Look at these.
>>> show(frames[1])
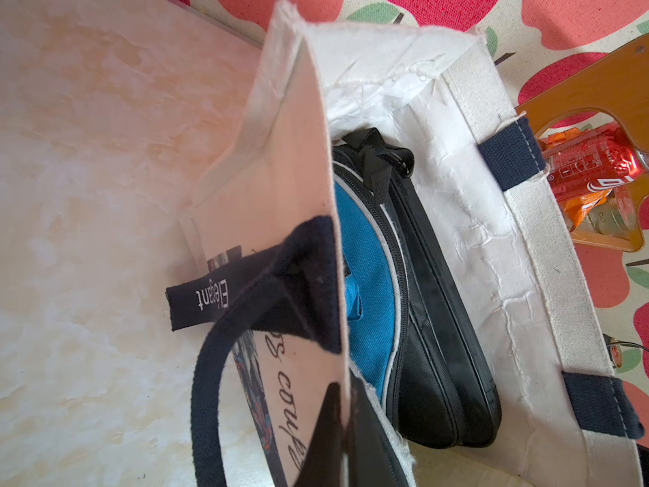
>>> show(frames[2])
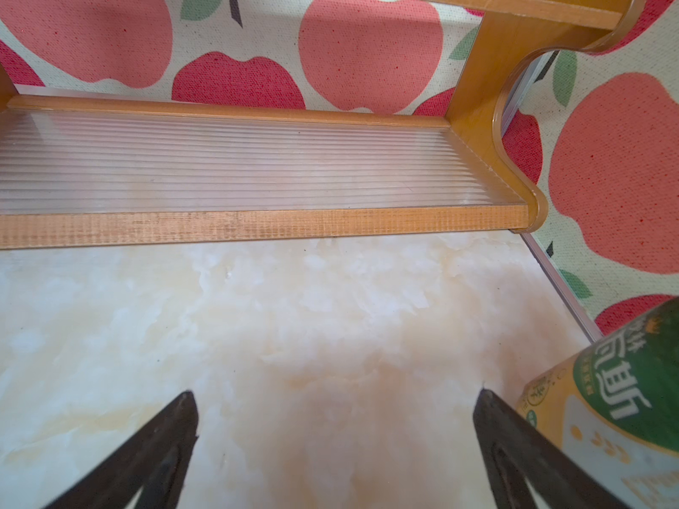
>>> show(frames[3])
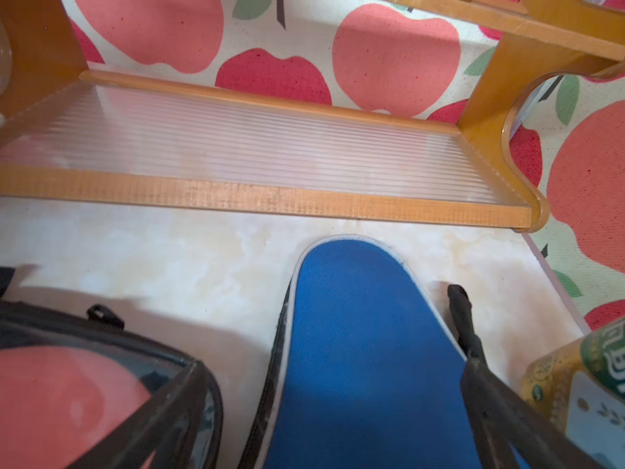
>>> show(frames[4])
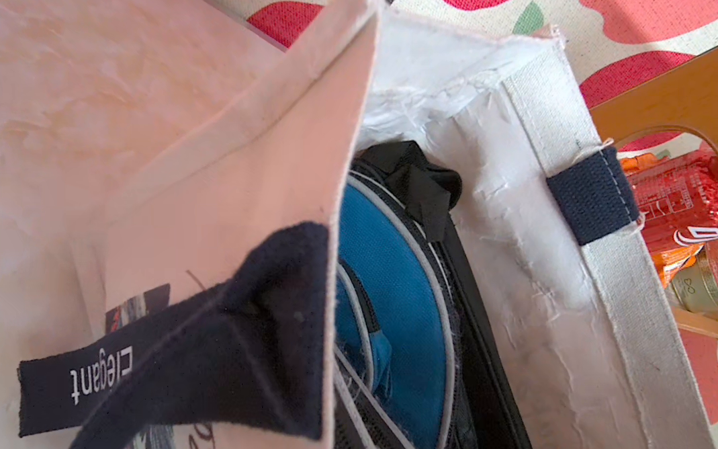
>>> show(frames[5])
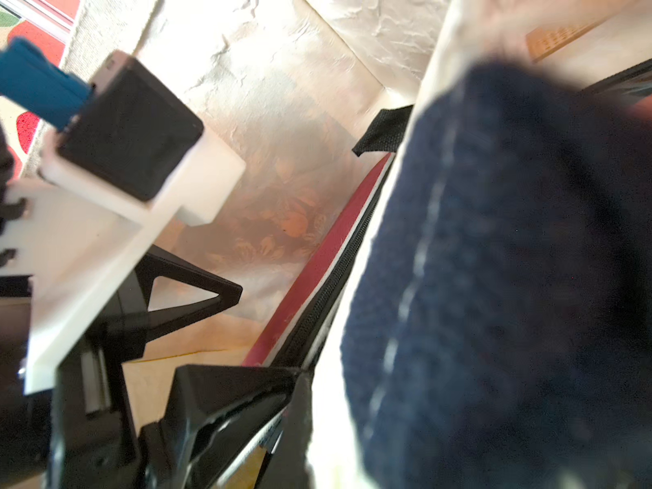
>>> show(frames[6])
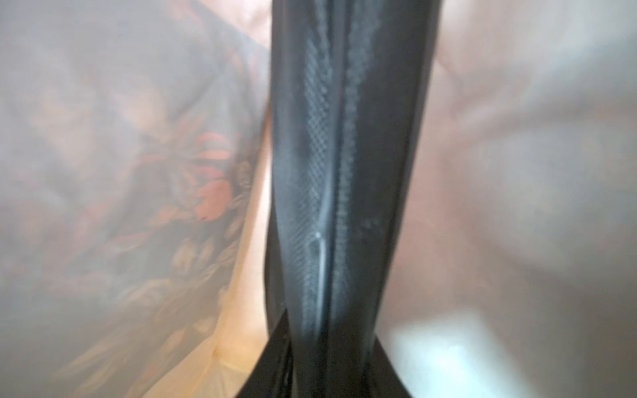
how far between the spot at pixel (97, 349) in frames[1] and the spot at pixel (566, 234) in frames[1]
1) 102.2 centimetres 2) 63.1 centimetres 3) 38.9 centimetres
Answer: 3
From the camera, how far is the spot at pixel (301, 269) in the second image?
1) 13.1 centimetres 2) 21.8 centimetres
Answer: 2
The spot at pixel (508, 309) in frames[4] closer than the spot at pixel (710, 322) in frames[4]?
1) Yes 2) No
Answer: 1
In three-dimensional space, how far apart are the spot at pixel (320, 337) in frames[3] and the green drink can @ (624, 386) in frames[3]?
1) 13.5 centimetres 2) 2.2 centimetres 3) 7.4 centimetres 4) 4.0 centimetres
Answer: 1
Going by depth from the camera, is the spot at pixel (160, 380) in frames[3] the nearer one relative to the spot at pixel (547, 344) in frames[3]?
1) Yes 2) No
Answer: 1
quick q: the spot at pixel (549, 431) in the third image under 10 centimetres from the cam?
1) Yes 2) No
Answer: 1
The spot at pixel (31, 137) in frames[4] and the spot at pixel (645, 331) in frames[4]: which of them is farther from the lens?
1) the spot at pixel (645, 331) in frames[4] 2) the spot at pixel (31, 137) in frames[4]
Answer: 2
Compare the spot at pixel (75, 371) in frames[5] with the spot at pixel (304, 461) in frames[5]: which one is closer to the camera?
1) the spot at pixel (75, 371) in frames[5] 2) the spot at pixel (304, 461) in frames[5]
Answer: 2
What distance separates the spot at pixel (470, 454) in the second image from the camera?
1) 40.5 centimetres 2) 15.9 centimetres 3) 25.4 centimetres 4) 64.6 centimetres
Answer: 2
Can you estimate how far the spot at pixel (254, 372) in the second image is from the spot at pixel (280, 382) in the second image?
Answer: 1.6 centimetres
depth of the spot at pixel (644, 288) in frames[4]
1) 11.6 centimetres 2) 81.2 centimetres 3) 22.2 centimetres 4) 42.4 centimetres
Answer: 3
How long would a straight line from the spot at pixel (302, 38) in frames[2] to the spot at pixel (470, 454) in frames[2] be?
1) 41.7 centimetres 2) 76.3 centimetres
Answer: 1
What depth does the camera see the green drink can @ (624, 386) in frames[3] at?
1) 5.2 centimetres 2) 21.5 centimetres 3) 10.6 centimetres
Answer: 3
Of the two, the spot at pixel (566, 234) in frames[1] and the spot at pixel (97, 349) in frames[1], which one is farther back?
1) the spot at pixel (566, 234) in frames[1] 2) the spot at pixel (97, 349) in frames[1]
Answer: 2
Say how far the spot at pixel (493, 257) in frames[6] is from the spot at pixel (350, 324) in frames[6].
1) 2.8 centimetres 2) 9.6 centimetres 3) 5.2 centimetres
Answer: 2
